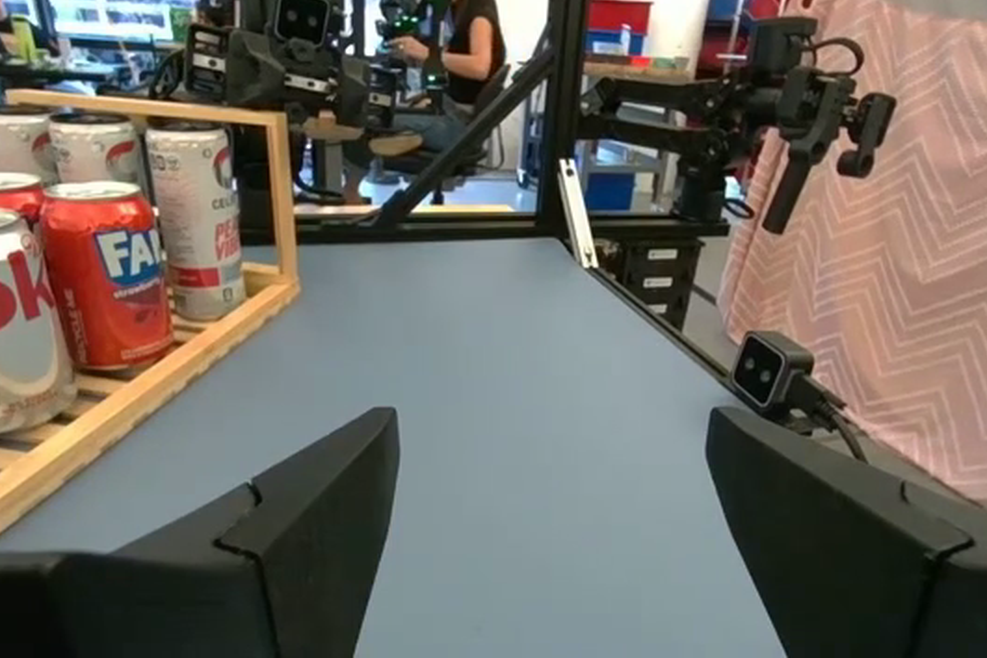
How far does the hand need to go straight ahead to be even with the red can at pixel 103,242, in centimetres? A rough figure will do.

27 cm

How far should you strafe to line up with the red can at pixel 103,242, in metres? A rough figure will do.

0.26 m to the left

